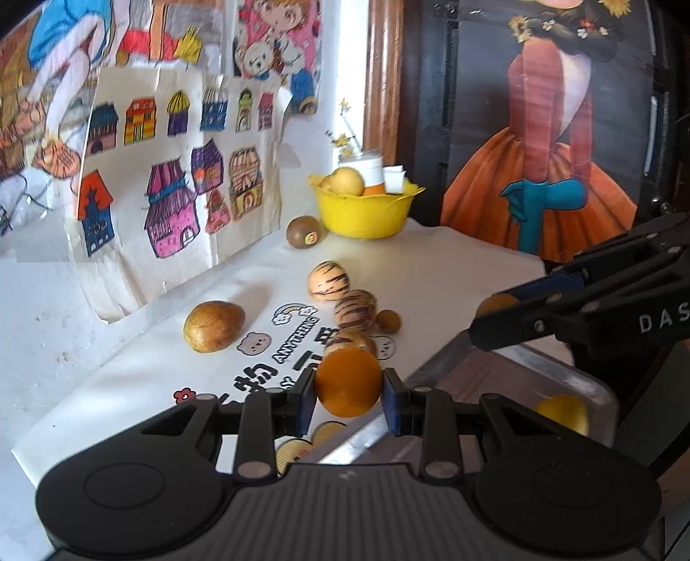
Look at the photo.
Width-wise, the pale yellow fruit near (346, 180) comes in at 6 cm.
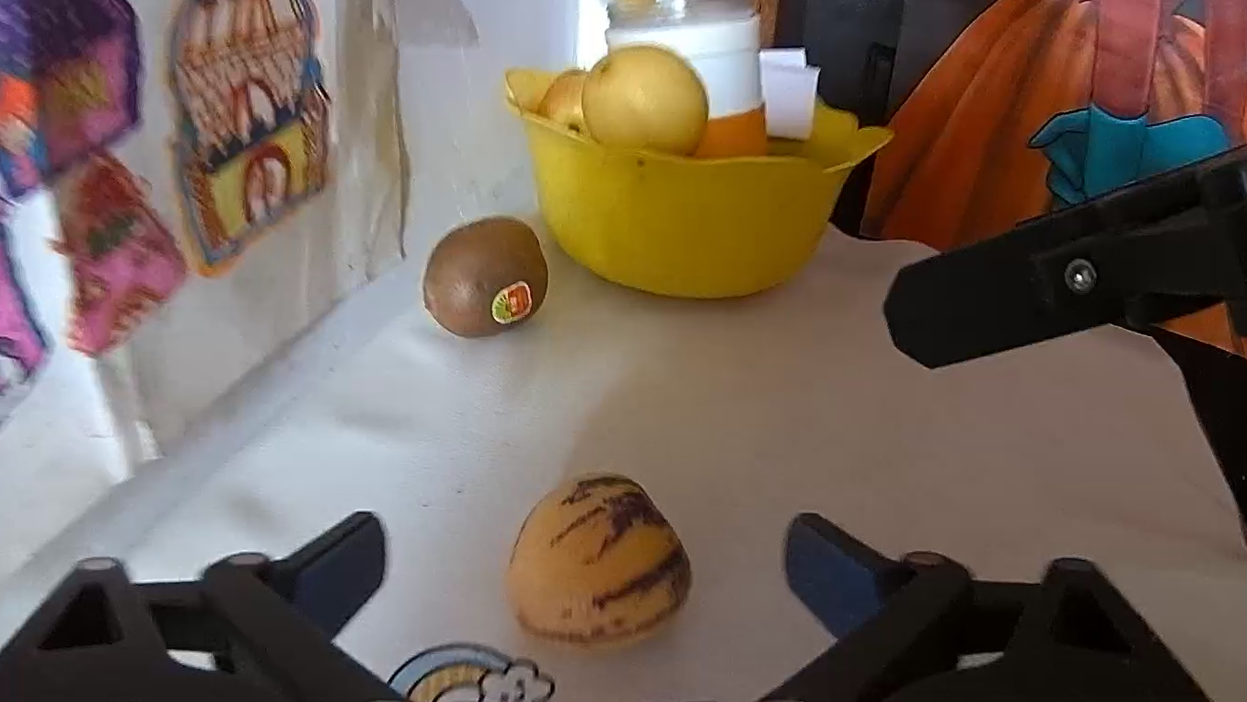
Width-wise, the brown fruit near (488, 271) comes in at 6 cm.
